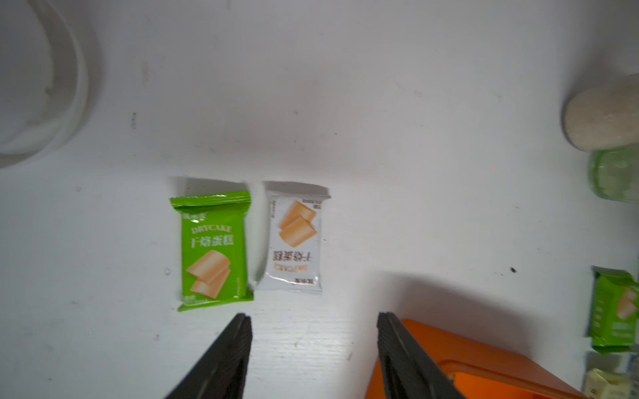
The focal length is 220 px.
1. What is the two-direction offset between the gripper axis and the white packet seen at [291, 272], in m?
Left: 0.020 metres / down: 0.043 metres
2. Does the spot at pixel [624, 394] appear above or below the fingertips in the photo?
Below
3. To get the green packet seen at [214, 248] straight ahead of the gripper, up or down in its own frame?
Down
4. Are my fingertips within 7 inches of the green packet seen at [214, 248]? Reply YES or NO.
YES
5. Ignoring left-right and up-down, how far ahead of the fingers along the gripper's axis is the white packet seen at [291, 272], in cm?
Approximately 7.1 centimetres
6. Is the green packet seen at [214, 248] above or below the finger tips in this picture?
Above
